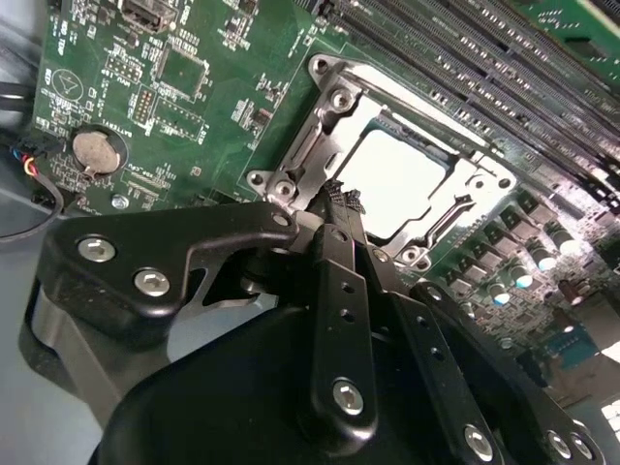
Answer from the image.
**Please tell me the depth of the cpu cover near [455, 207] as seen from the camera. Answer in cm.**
17.1 centimeters

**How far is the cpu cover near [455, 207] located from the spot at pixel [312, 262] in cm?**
9.2 centimeters

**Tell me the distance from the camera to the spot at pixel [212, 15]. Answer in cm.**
13.7 centimeters

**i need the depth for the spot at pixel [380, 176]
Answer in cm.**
16.1 centimeters

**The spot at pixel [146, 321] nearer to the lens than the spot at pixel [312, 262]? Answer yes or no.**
yes

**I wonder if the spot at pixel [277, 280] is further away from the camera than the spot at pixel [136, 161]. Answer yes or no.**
no

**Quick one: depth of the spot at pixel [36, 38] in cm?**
15.7 centimeters

